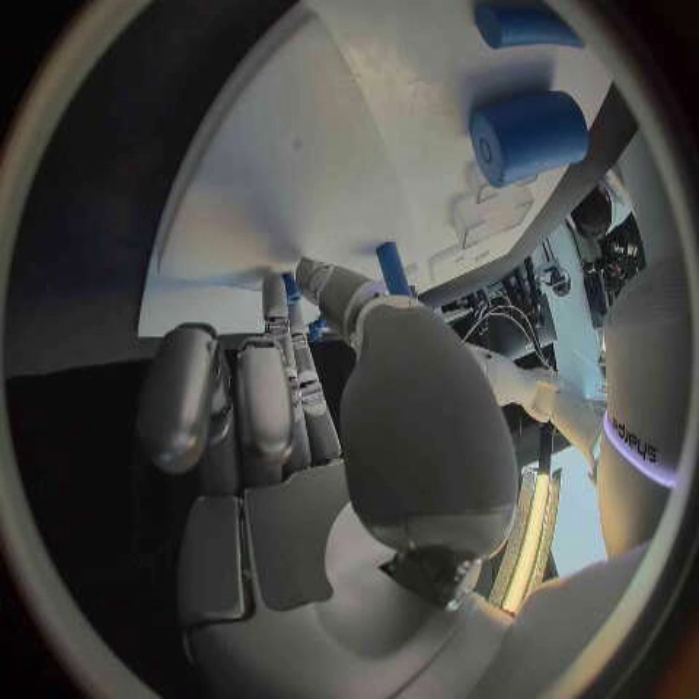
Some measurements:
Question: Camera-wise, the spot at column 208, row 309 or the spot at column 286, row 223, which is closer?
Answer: The spot at column 286, row 223, I think.

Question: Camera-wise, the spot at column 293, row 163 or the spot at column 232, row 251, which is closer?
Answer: The spot at column 293, row 163, I think.

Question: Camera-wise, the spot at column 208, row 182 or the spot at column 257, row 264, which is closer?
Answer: The spot at column 208, row 182, I think.

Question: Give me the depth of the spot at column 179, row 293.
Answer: The spot at column 179, row 293 sits about 117 mm away.

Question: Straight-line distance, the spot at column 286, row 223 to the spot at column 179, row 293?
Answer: That's roughly 95 mm.

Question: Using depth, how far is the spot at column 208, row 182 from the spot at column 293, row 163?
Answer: Approximately 38 mm.

